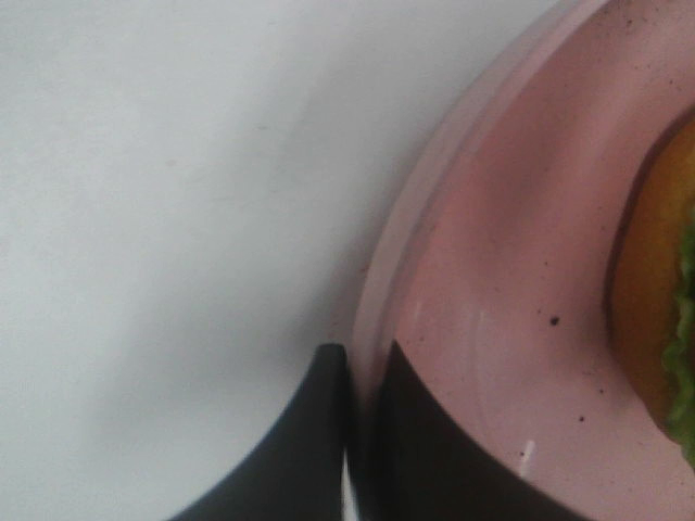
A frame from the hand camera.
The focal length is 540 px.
The depth of the burger at <651, 282> is 13.7 cm.
The distance between the lens and the white table at <164, 163> is 13.7 cm.
From where the picture was taken, the plate at <489, 250> is about 13.1 cm away.
The camera is separated from the spot at <396, 73> by 14.3 cm.
